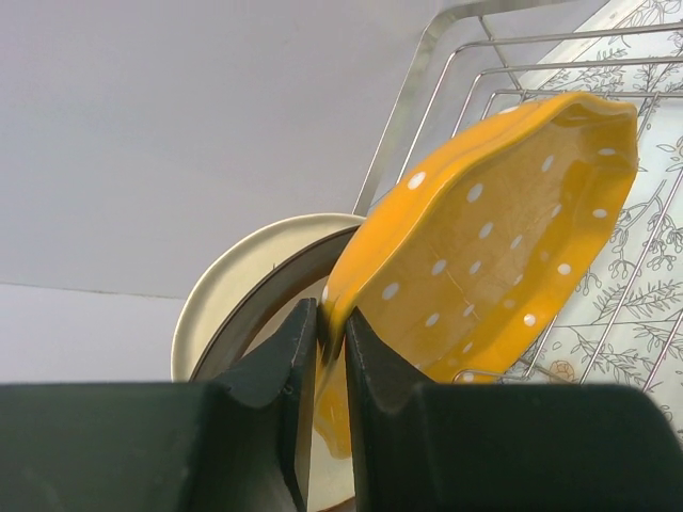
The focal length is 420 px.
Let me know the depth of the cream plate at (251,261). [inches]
11 inches
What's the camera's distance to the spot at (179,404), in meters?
0.03 meters
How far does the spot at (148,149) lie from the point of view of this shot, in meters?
0.31 meters
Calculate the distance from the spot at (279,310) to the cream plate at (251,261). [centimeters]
8 centimeters
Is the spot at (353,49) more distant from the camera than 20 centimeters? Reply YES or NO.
YES
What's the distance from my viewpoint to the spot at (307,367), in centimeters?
10 centimeters
